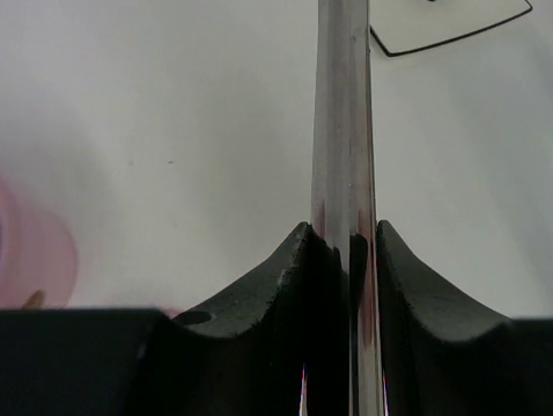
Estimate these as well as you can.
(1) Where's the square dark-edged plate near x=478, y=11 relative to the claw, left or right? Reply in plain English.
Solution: It's right for the square dark-edged plate near x=478, y=11.
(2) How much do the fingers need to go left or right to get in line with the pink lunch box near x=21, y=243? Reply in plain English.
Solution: I'd say 13.9 cm left.
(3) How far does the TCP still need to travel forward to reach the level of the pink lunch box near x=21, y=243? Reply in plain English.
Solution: About 2.1 cm along the axis.
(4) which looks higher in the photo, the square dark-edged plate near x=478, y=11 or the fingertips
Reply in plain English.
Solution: The square dark-edged plate near x=478, y=11 is higher in the photo.
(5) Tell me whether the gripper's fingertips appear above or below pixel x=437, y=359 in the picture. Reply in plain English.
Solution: In the picture, the gripper's fingertips are above pixel x=437, y=359.
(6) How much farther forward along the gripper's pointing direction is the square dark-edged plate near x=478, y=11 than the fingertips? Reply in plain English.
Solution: Roughly 39.1 cm ahead of the tips.
